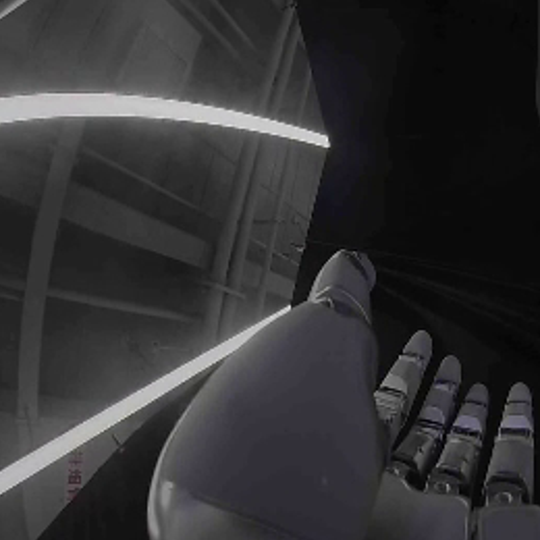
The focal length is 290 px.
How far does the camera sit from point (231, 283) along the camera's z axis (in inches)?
87.10

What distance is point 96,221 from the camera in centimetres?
170.7

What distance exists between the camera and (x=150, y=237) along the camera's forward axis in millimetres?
1943

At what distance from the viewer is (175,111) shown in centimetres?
142.4

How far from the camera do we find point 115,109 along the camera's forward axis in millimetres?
1236

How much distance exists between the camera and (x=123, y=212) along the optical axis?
1.80 metres

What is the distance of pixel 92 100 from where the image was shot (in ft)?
3.78
